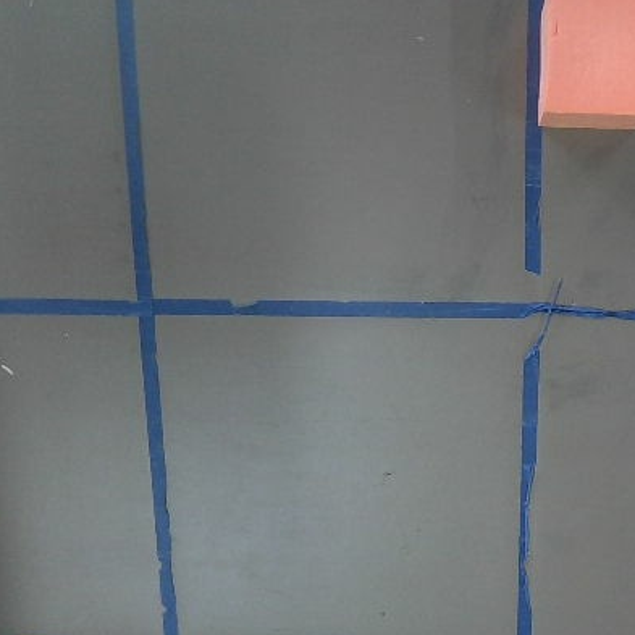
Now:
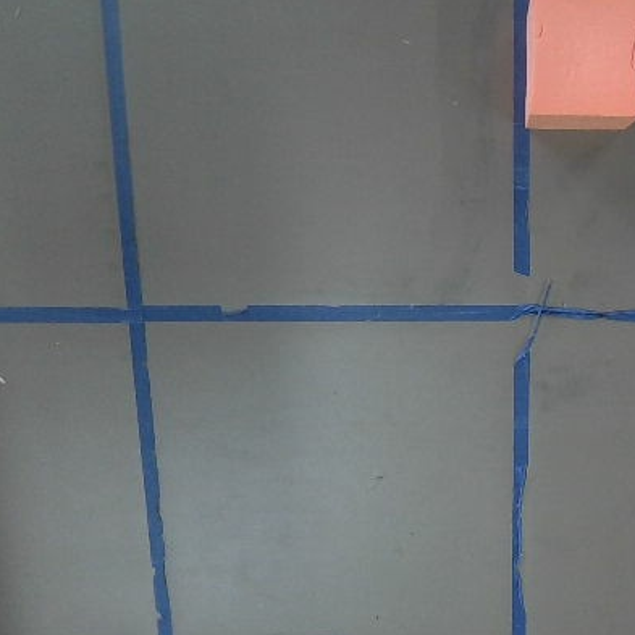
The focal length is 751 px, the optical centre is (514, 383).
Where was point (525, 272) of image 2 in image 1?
[536, 270]
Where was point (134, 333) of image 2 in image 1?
[144, 326]
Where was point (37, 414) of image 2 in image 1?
[45, 406]
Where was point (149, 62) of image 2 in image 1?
[163, 55]
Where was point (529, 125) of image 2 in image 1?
[542, 123]
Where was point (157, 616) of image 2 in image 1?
[162, 610]
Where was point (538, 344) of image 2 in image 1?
[548, 343]
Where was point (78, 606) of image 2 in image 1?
[83, 599]
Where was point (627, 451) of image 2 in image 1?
out of view
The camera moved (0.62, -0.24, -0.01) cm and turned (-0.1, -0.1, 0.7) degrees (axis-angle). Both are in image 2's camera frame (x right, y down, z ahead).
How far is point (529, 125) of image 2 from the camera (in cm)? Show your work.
In image 1: (542, 123)
Lens distortion: small
With the camera's turn undone = (542, 123) rotated by (0.1, 0.1, -0.7) degrees = (540, 121)
Disparity in x = 540 - 529 = 11 px
Pixels from centre = 540 - 514 = 26 px
Depth = (focal length * move right - pixels from centre * move ahead) / disparity = (751 * 0.62 - 26 * (-0.01)) / 11 = (465.62 - (-0.26)) / 11 = 465.88 / 11 = 42.4 cm
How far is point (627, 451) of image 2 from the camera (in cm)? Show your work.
In image 1: out of view, so can't triangulate
Depth by eye: about 48.5 cm
